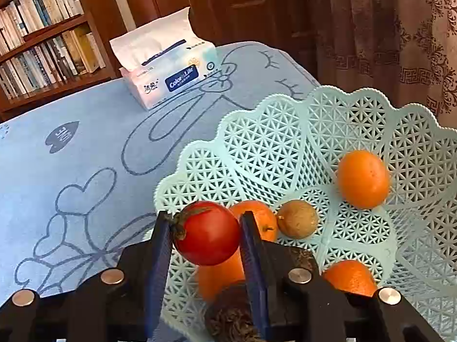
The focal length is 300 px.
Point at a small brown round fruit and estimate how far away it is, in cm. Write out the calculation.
Position in the image: (297, 219)
Edges: (277, 224), (318, 214)
Size in pixels = √((318 − 277)² + (224 − 214)²) = 42 px
Actual size ≈ 2.8 cm
Distance = focal length × actual size / size in pixels = 300 × 2.8 / 42 = 20.0 cm
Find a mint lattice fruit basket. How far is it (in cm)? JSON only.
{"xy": [425, 157], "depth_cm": 17.2}
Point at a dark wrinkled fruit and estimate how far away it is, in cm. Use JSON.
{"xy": [236, 323], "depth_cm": 11.7}
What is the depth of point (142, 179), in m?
0.294
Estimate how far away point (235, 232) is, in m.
0.114
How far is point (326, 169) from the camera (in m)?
0.229
